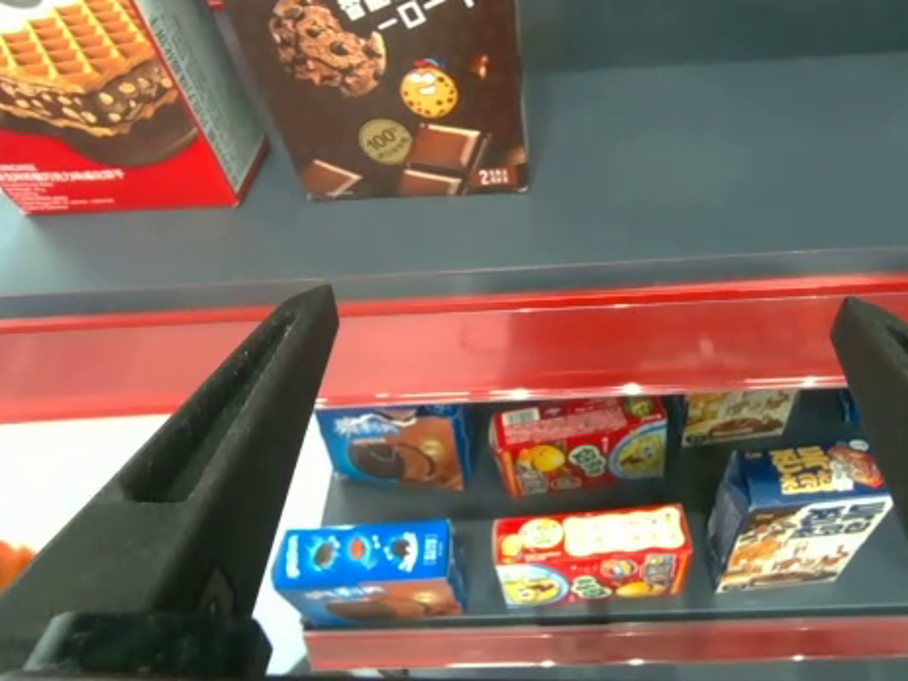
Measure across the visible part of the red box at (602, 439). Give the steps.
True span ≈ 14.2 cm
Endpoints: (494, 453), (665, 432)
Apparent span = √((665 − 494)² + (453 − 432)²) = 172 px
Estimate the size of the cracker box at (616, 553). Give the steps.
True span ≈ 14.1 cm
Endpoints: (494, 564), (690, 548)
Apparent span = √((690 − 494)² + (564 − 548)²) = 197 px
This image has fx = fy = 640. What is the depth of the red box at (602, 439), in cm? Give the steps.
Distance from the camera = focal length × true span / apparent span = 640 × 14.2 / 172 = 52.8 cm
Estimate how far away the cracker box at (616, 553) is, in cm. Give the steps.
Distance from the camera = focal length × true span / apparent span = 640 × 14.1 / 197 = 45.8 cm
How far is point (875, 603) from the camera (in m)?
0.483
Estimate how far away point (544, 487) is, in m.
0.558
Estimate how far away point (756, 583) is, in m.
0.493
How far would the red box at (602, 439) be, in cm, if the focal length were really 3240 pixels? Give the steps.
Distance from the camera = focal length × true span / apparent span = 3240 × 14.2 / 172 = 267.5 cm
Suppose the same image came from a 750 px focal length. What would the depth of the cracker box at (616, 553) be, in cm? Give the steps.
Distance from the camera = focal length × true span / apparent span = 750 × 14.1 / 197 = 53.7 cm
